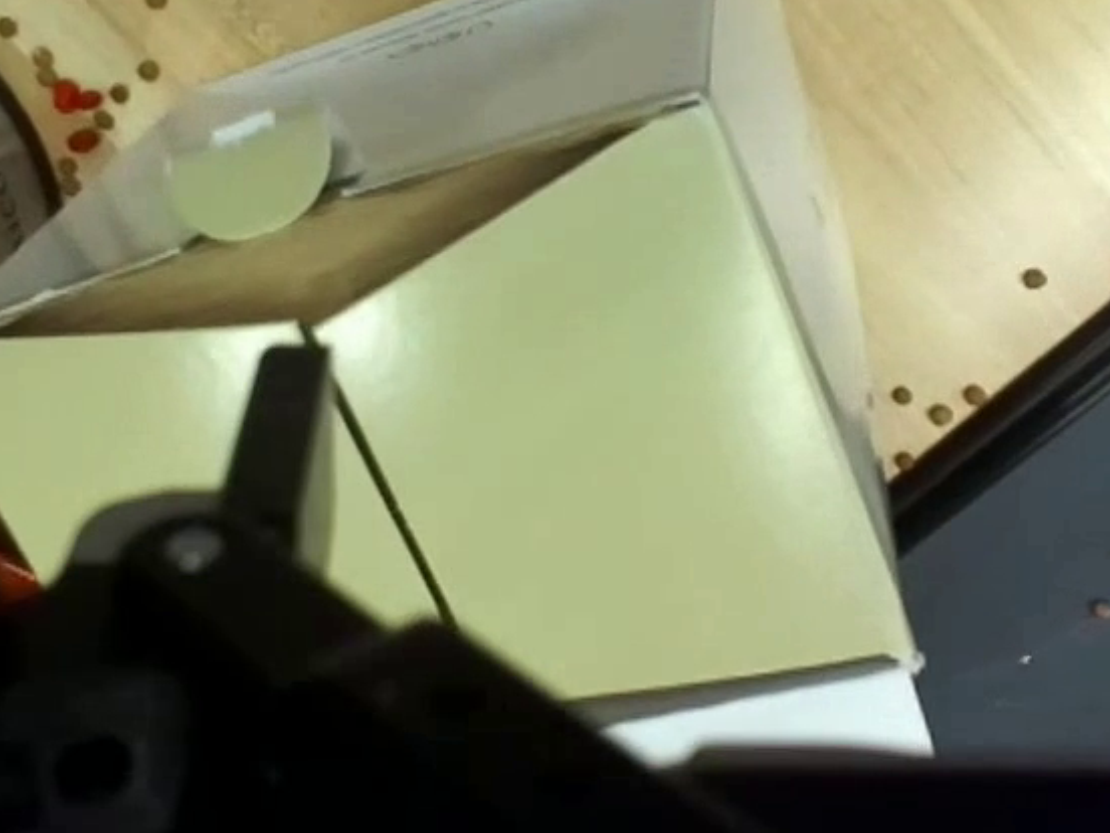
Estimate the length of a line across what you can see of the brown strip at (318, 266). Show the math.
Actual size ~ 1.7 cm
Opposite edges: (303, 221), (334, 314)
Size in the image = sqrt((334 - 303)**2 + (314 - 221)**2) = 98 px
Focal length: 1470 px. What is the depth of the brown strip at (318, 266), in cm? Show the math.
Depth = focal length * actual size / size in the image = 1470 * 1.7 / 98 = 25.5 cm
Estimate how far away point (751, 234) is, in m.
0.226
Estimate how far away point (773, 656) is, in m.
0.259
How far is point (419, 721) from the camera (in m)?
0.087
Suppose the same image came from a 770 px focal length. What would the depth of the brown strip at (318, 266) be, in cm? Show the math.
Depth = focal length * actual size / size in the image = 770 * 1.7 / 98 = 13.4 cm
